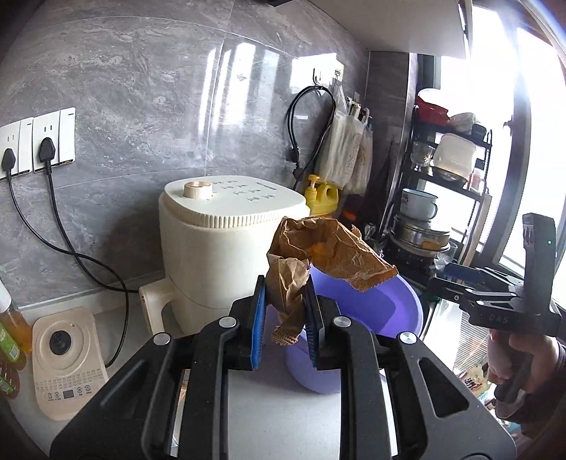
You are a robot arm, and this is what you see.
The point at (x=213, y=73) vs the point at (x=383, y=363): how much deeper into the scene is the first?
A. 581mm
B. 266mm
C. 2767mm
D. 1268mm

B

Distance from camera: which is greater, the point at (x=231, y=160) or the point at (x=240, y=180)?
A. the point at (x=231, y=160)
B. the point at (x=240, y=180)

A

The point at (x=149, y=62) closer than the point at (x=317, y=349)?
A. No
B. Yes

A

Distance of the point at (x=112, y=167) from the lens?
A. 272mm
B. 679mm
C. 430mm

A

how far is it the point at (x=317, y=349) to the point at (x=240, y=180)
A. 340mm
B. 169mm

A

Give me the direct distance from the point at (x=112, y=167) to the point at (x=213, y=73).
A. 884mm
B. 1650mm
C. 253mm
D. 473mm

C

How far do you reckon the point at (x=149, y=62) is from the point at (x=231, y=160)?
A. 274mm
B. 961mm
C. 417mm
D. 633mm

A

